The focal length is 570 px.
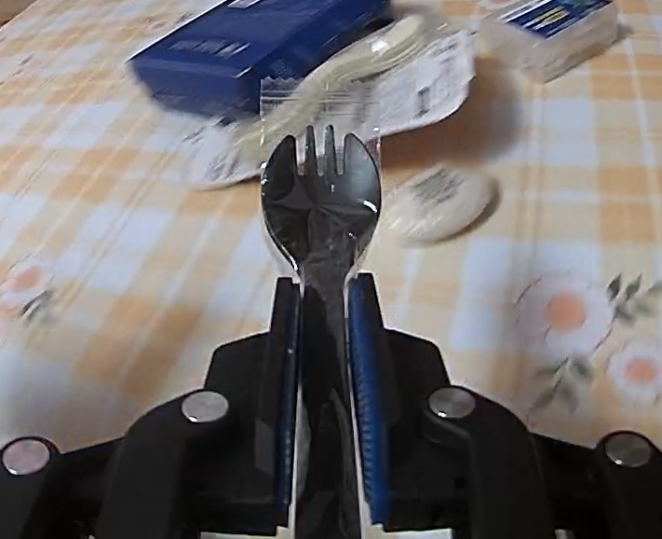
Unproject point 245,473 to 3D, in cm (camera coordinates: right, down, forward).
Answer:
(-1.1, 2.8, 7.5)

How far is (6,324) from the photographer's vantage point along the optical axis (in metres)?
0.268

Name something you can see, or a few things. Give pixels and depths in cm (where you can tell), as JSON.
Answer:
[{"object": "small round white sachet", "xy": [437, 200], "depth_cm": 24.2}, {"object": "small clear box", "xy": [551, 21]}, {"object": "wrapped black plastic spork", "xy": [322, 200], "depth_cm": 14.0}]

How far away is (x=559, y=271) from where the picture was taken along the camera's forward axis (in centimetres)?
21.9

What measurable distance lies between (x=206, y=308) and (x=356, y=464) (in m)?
0.164

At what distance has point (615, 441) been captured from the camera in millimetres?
73

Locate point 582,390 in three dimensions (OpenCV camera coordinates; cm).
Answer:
(8.7, 4.5, 18.6)

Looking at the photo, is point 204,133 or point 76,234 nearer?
point 76,234

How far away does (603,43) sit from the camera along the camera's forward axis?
304 millimetres

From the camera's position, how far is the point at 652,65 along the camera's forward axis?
0.938 feet

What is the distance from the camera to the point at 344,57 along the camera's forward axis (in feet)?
0.929

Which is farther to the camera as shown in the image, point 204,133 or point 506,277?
point 204,133

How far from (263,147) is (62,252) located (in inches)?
5.06

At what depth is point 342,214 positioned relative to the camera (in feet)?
0.455

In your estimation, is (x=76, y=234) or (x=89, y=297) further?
(x=76, y=234)

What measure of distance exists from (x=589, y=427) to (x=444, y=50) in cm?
18.8

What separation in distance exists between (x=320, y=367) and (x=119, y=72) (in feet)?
1.350

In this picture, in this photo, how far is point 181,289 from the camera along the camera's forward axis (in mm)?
262
